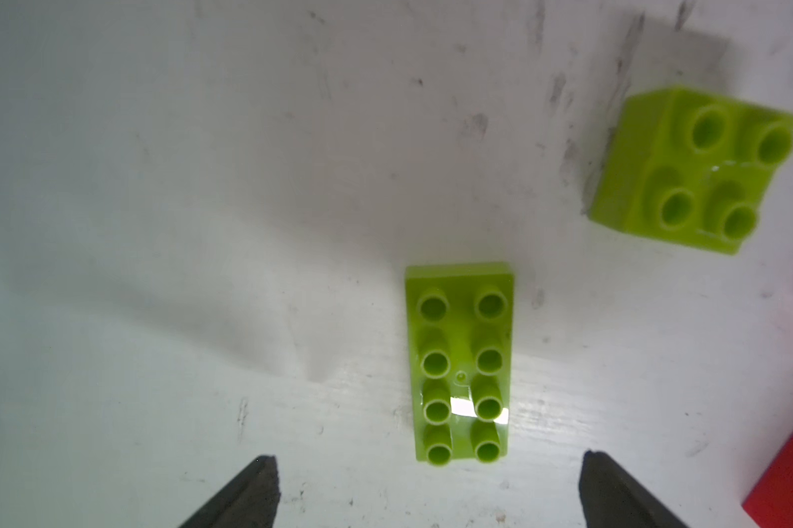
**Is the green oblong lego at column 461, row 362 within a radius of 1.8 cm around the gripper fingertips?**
no

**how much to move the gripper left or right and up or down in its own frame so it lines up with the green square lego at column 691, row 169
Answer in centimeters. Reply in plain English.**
The alignment correction needed for the green square lego at column 691, row 169 in the gripper's frame is 6.2 cm to the right and 7.4 cm up.

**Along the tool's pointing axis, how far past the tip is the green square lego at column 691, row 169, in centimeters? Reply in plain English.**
The approach depth from the fingertips to the green square lego at column 691, row 169 is about 2.0 cm.

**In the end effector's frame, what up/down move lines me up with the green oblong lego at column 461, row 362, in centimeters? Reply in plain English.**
The up/down move of the end effector in its own frame that lines it up with the green oblong lego at column 461, row 362 is 2.1 cm up.

